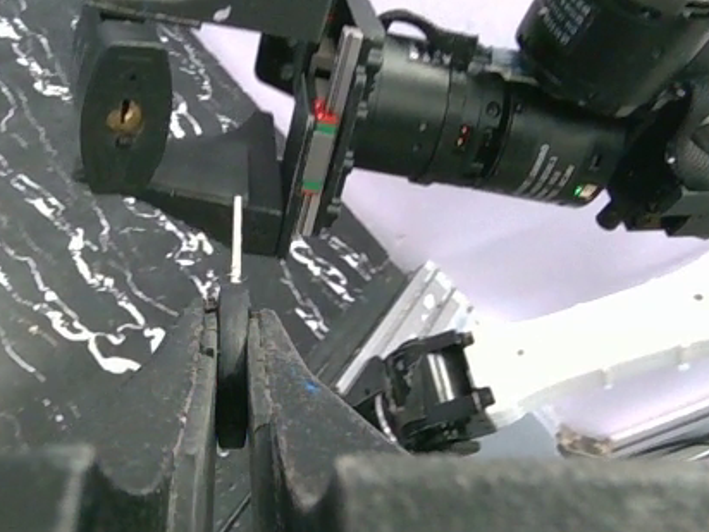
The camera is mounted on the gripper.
The camera's distance to the surface at [31, 167] comes out to 567 mm.
The surface at [74, 324] lies at roughly 525 mm from the camera.
The estimated depth of the surface at [107, 93] from the camera is 225 mm.
